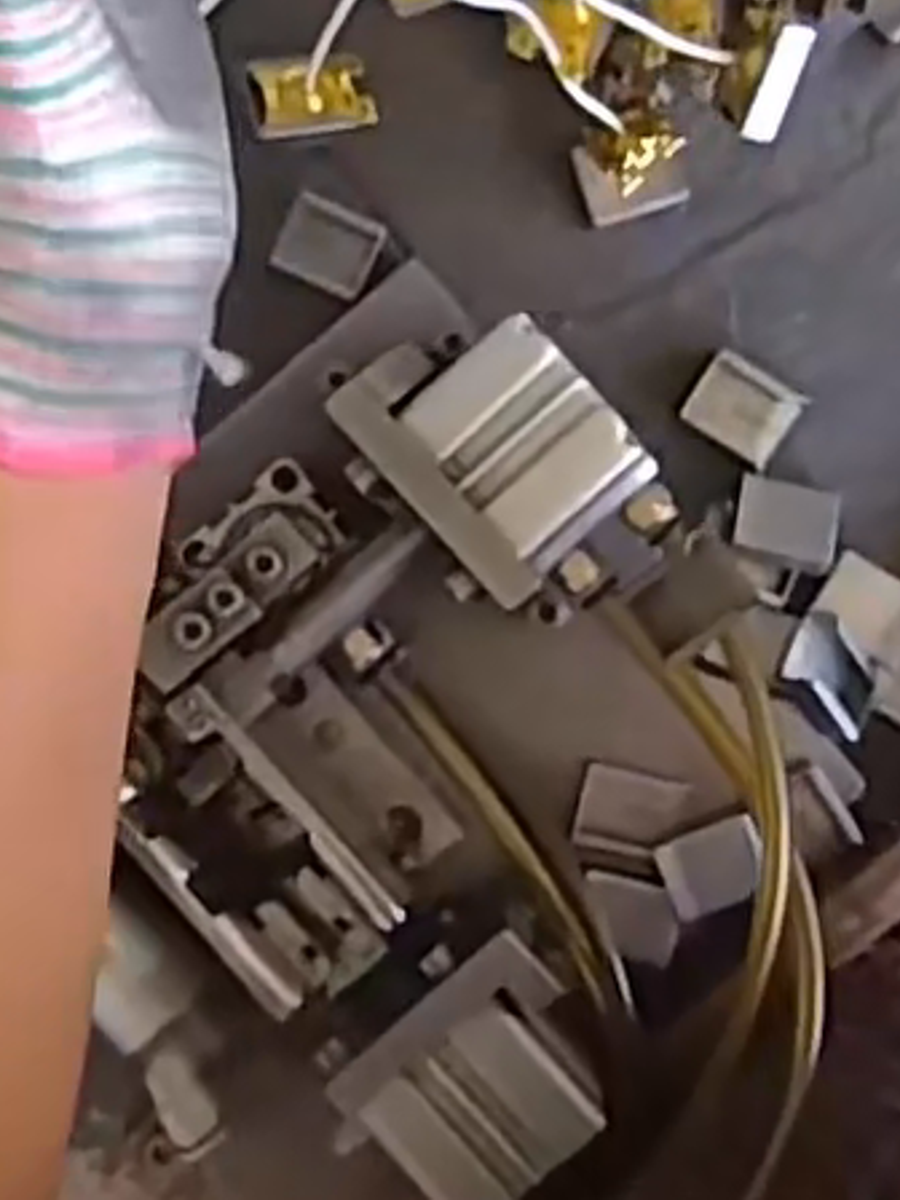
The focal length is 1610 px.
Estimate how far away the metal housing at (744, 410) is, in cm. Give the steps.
Edges: (698, 378), (786, 437)
Actual span: about 3.3 cm
Span in the image = sqrt((786 - 698)^2 + (437 - 378)^2) = 106 px
Distance = focal length * actual span / span in the image = 1610 * 3.3 / 106 = 50.1 cm
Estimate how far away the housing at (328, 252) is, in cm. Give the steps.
Edges: (282, 224), (377, 268)
Actual span: about 3.3 cm
Span in the image = sqrt((377 - 282)^2 + (268 - 224)^2) = 105 px
Distance = focal length * actual span / span in the image = 1610 * 3.3 / 105 = 50.6 cm
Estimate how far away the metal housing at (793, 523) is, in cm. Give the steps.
Edges: (735, 512), (838, 537)
Actual span: about 3.3 cm
Span in the image = sqrt((838 - 735)^2 + (537 - 512)^2) = 106 px
Distance = focal length * actual span / span in the image = 1610 * 3.3 / 106 = 50.1 cm
